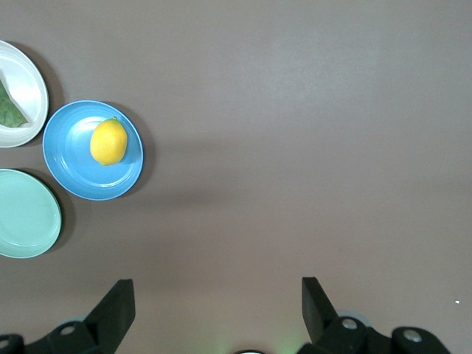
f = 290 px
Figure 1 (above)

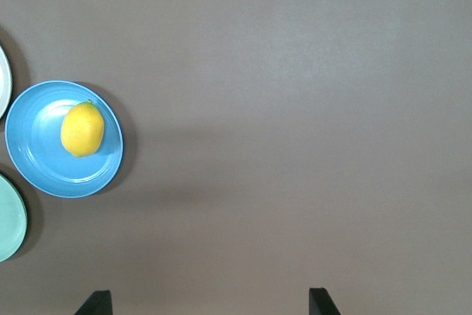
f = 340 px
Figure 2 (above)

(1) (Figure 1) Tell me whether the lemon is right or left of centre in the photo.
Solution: left
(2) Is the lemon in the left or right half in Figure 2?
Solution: left
